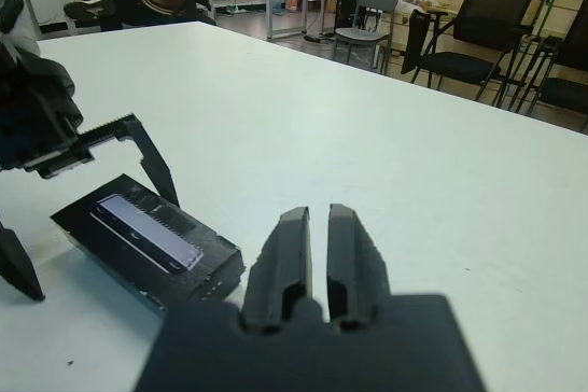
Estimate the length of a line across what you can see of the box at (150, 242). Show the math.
True span ≈ 5.7 cm
Edges: (122, 283), (175, 206)
Span in the image = √((175 - 122)² + (283 - 206)²) = 93 px
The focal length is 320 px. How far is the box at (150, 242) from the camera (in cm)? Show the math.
Depth = focal length · true span / span in the image = 320 · 5.7 / 93 = 19.6 cm
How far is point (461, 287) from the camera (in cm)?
23.7
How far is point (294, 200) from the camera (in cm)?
29.8
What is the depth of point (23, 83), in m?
0.168
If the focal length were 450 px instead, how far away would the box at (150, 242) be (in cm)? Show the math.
Depth = focal length · true span / span in the image = 450 · 5.7 / 93 = 27.6 cm
